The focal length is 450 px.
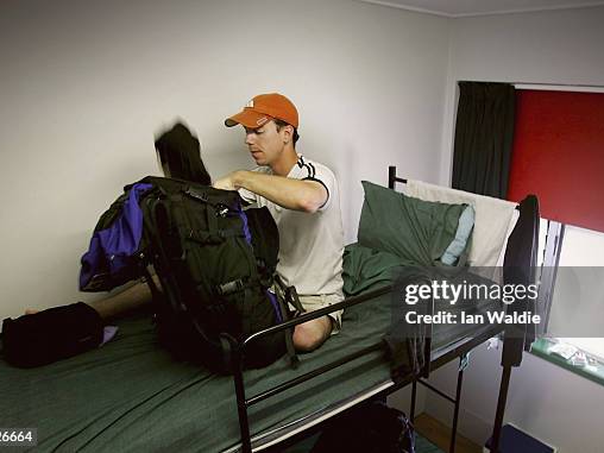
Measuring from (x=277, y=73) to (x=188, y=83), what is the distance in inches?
20.0

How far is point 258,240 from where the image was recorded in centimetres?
183

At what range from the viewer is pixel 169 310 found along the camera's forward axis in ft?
5.08

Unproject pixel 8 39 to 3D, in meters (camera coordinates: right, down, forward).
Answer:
(-1.09, -0.69, 1.72)

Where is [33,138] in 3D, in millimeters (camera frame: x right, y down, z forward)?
(-1056, -348, 1826)

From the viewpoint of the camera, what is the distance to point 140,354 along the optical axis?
1.73 metres

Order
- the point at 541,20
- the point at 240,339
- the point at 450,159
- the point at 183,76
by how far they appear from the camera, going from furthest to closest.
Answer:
the point at 450,159 > the point at 541,20 > the point at 183,76 > the point at 240,339

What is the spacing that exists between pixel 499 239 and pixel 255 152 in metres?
1.27

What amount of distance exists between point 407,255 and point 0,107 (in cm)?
190

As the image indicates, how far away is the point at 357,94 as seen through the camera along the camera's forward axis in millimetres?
2792

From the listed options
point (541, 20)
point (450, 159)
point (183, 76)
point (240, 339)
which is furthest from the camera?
point (450, 159)

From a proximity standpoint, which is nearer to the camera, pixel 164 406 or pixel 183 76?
pixel 164 406

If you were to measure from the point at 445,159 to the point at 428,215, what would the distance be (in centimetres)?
125

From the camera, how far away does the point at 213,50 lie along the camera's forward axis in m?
2.18

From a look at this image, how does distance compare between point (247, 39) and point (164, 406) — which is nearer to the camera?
point (164, 406)

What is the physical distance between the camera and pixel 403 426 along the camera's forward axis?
86.0 inches

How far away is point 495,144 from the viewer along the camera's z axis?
3.01m

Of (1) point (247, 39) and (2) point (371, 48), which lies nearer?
(1) point (247, 39)

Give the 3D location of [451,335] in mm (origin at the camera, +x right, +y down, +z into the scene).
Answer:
(661, 484, 1945)

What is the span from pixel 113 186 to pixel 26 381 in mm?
849

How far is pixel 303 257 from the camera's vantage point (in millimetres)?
1969

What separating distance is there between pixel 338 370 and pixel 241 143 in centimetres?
129

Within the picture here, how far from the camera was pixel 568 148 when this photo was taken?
106 inches
